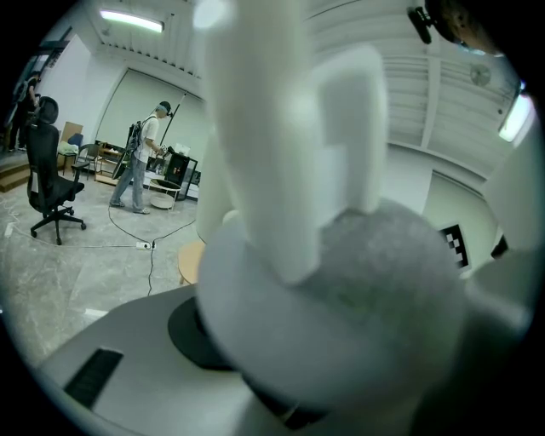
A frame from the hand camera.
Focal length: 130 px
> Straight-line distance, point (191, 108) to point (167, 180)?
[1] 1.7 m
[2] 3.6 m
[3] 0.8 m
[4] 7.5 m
[1] 1.7 m
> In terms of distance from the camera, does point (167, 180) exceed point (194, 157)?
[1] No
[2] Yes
[1] No
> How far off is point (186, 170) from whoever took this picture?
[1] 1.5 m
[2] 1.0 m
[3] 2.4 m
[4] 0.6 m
[3] 2.4 m
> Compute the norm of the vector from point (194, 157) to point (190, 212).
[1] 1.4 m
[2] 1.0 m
[1] 1.4 m
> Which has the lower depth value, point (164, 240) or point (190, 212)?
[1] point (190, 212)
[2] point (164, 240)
[2] point (164, 240)
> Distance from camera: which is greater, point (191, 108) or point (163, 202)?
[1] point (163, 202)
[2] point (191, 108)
[2] point (191, 108)
